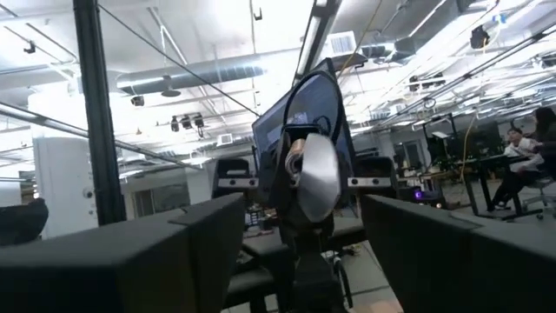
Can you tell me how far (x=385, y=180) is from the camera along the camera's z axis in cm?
27.6

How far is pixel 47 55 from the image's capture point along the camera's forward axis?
3105 millimetres

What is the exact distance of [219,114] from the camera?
16.422 ft

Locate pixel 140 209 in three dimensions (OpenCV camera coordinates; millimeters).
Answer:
(-2328, 838, 4774)

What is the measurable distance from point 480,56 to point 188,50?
446.6 centimetres

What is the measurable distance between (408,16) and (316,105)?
3.506m

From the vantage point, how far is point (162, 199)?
4.875 metres

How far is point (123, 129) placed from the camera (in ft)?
15.362

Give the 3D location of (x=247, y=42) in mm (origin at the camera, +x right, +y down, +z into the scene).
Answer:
(-392, -1493, 3600)

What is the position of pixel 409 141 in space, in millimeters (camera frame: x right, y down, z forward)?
(2389, -331, 5128)

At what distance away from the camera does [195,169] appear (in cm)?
504.0

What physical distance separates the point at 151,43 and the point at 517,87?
5.631 metres

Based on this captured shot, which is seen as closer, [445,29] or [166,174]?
[445,29]

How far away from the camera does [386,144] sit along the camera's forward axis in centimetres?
511.0

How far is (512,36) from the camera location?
163.58 inches

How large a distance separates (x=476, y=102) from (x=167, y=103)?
17.227 feet

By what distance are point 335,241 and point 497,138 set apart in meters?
4.680

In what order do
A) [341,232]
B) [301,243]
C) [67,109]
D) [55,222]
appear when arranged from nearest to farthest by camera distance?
[301,243] < [341,232] < [55,222] < [67,109]

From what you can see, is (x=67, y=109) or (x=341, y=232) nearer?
(x=341, y=232)

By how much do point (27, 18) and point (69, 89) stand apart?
1.240 meters

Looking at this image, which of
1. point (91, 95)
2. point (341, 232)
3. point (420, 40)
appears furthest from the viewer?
point (420, 40)

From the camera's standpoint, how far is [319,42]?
1939mm

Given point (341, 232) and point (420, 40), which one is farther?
point (420, 40)
